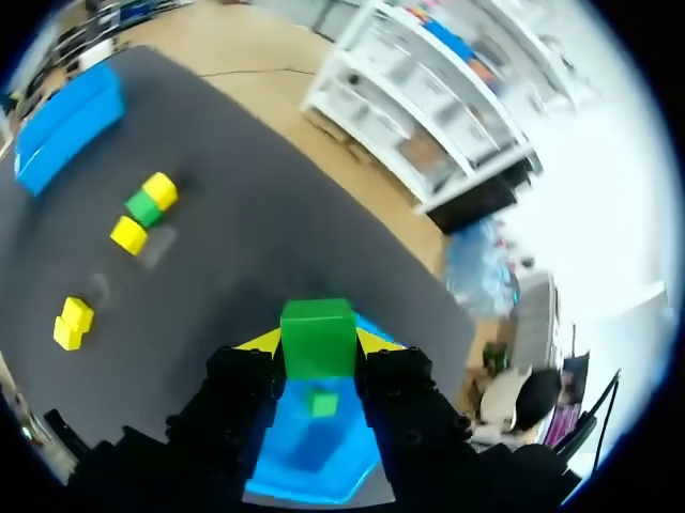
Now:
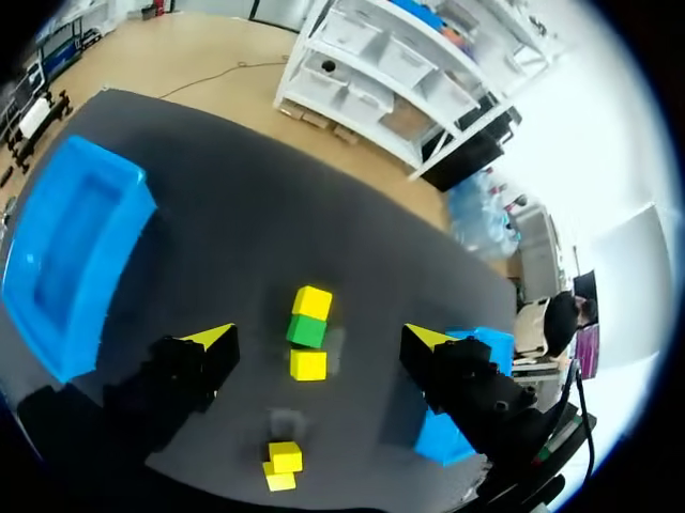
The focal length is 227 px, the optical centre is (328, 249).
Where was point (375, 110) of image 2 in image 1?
[390, 132]
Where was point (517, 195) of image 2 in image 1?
[524, 253]
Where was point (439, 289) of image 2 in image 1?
[320, 256]
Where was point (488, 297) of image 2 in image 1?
[416, 312]
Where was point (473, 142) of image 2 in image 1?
[489, 189]
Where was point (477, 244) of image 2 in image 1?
[468, 295]
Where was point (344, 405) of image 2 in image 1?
[143, 304]
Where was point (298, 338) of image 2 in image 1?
[132, 205]
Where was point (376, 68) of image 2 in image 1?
[399, 91]
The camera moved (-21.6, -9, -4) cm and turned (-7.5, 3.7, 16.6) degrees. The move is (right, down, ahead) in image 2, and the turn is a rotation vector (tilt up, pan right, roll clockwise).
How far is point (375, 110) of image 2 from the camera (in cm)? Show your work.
Same point in image 1: (390, 132)
Lens distortion: too large to triangulate
Estimated depth ≈ 116.6 cm
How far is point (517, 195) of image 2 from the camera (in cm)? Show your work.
Same point in image 1: (524, 253)
Lens distortion: too large to triangulate
Estimated depth ≈ 160.9 cm
